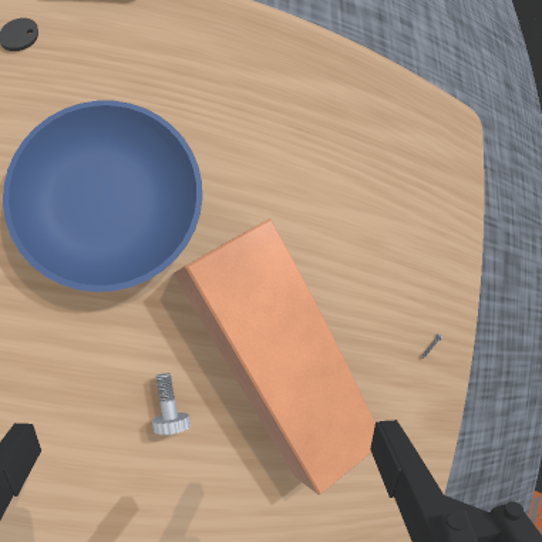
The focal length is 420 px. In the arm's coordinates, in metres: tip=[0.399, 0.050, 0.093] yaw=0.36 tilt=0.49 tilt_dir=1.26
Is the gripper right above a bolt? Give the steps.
Bolt: at (168, 407)
Spot straight below the gripper: (150, 382)
Gap right in the picture ≈ 0.008 m
Gap up in the picture ≈ -0.010 m
Picture right, in the arm's axes = (cos(yaw), sin(yaw)) = (cos(0.36), sin(0.36)) = (0.936, 0.352)
Picture up, in the arm's axes = (-sin(yaw), cos(yaw)) = (-0.352, 0.936)
Move = gap right × picture right + gap up × picture up = 0.008 × (0.936, 0.352) + (-0.010) × (-0.352, 0.936) = (0.011, -0.007) m
New position = tip + move = (0.399, 0.050) + (0.011, -0.007) = (0.410, 0.043) m
Length of the move = √(0.011² + (-0.007)²) = 0.013 m
Lined up (within 0.02 m)? 0.013 < 0.02, so yes
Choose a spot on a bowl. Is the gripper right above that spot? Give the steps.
Bowl: at (103, 195)
Spot straight below the gripper: (150, 382)
Gap right in the picture ≈ -0.023 m
Gap up in the picture ≈ 0.095 m
Picture right, in the arm's axes = (cos(yaw), sin(yaw)) = (cos(0.36), sin(0.36)) = (0.936, 0.352)
Picture up, in the arm's axes = (-sin(yaw), cos(yaw)) = (-0.352, 0.936)
Move = gap right × picture right + gap up × picture up = -0.023 × (0.936, 0.352) + 0.095 × (-0.352, 0.936) = (-0.055, 0.081) m
New position = tip + move = (0.399, 0.050) + (-0.055, 0.081) = (0.344, 0.131) m
Length of the move = √((-0.055)² + 0.081²) = 0.098 m
Lined up (within 0.02 m)? 0.098 ≥ 0.02, so no
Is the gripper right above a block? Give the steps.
Block: at (282, 353)
Spot straight below the gripper: (150, 382)
Gap right in the picture ≈ 0.060 m
Gap up in the picture ≈ 0.015 m
Picture right, in the arm's axes = (cos(yaw), sin(yaw)) = (cos(0.36), sin(0.36)) = (0.936, 0.352)
Picture up, in the arm's axes = (-sin(yaw), cos(yaw)) = (-0.352, 0.936)
Move = gap right × picture right + gap up × picture up = 0.060 × (0.936, 0.352) + 0.015 × (-0.352, 0.936) = (0.051, 0.035) m
New position = tip + move = (0.399, 0.050) + (0.051, 0.035) = (0.450, 0.085) m
Length of the move = √(0.051² + 0.035²) = 0.062 m
Lined up (within 0.02 m)? 0.062 ≥ 0.02, so no
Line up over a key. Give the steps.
Key: at (6, 36)
Spot straight below the gripper: (150, 382)
Gap right in the picture ≈ -0.087 m
Gap up in the picture ≈ 0.197 m
Picture right, in the arm's axes = (cos(yaw), sin(yaw)) = (cos(0.36), sin(0.36)) = (0.936, 0.352)
Picture up, in the arm's axes = (-sin(yaw), cos(yaw)) = (-0.352, 0.936)
Move = gap right × picture right + gap up × picture up = -0.087 × (0.936, 0.352) + 0.197 × (-0.352, 0.936) = (-0.151, 0.154) m
New position = tip + move = (0.399, 0.050) + (-0.151, 0.154) = (0.248, 0.204) m
Length of the move = √((-0.151)² + 0.154²) = 0.216 m
Lined up already (within 0.02 m)? 0.216 ≥ 0.02, so no
